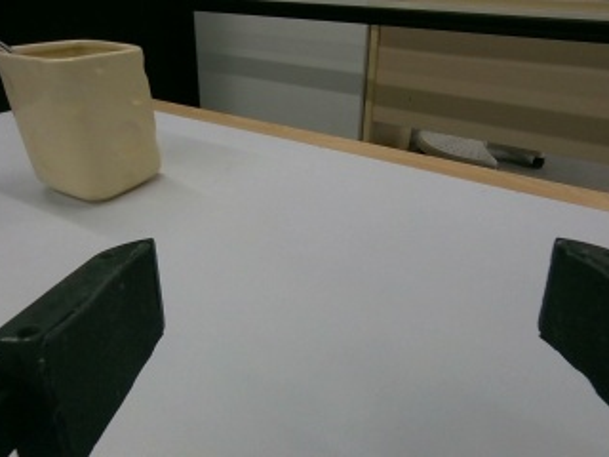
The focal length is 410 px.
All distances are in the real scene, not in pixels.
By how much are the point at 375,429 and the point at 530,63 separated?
1.295m

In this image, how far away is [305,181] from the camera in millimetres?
373

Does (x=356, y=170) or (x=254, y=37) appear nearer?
(x=356, y=170)

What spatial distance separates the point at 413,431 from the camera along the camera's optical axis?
16.9cm

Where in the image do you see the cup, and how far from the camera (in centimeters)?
[82, 115], 29.4 centimeters

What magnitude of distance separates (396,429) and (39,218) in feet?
0.962

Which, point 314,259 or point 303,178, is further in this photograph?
point 303,178

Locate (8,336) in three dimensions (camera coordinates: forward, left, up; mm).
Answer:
(58, 41, -15)

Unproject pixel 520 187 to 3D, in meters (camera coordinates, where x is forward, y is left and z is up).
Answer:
(0.415, -0.220, 0.042)

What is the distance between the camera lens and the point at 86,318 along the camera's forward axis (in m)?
0.067

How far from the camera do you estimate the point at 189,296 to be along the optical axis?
24.0cm

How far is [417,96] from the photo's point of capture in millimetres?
1377

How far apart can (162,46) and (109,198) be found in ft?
3.901

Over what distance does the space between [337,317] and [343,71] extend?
1.351m

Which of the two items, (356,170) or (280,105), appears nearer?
(356,170)

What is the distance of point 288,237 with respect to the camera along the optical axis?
0.967 feet

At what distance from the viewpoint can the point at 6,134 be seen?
1.552ft

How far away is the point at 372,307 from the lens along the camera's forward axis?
0.234 m
